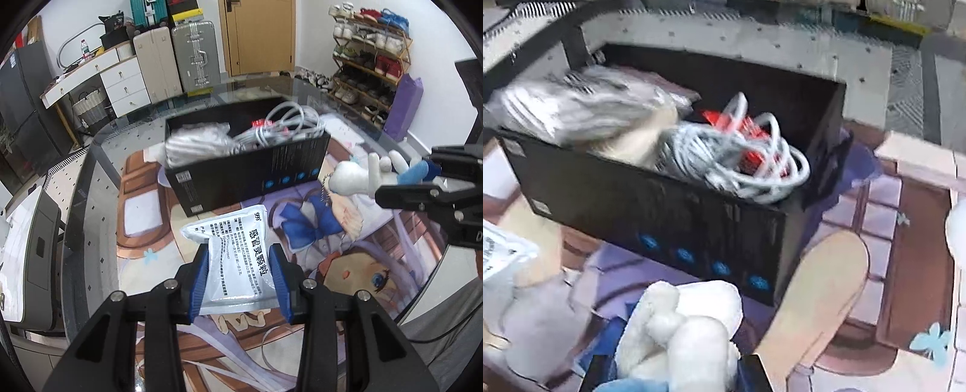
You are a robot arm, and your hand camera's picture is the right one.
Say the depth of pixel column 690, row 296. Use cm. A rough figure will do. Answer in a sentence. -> The distance from the camera to pixel column 690, row 296 is 14 centimeters.
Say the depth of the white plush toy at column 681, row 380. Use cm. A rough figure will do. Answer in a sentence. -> The distance from the camera to the white plush toy at column 681, row 380 is 10 centimeters.
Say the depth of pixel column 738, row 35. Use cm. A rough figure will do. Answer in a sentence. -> The distance from the camera to pixel column 738, row 35 is 58 centimeters.
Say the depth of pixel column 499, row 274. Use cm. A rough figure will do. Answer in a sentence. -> The distance from the camera to pixel column 499, row 274 is 17 centimeters.
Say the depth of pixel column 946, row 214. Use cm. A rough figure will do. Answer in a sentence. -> The distance from the camera to pixel column 946, row 214 is 27 centimeters.
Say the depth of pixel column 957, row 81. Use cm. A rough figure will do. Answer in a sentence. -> The distance from the camera to pixel column 957, row 81 is 50 centimeters.
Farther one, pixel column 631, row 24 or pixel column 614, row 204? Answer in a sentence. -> As for pixel column 631, row 24 and pixel column 614, row 204, the farther away is pixel column 631, row 24.
